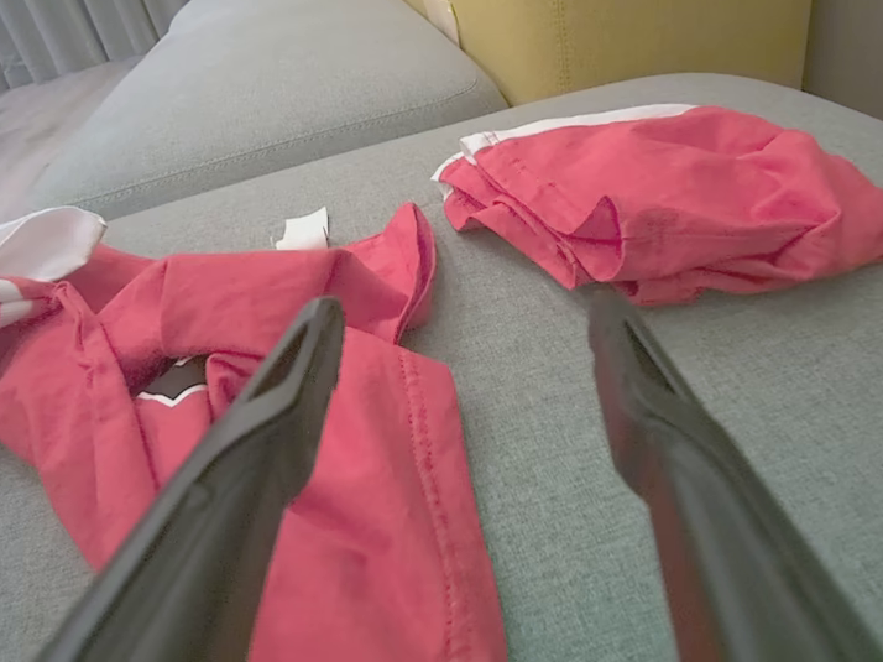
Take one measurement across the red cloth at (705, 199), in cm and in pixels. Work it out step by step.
Real size ≈ 18.0 cm
Edges: (456, 228), (869, 180)
Apparent size = √((869 − 456)² + (228 − 180)²) = 416 px
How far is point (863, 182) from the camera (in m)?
0.25
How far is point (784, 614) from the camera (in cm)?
5.8
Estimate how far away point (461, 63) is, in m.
0.74
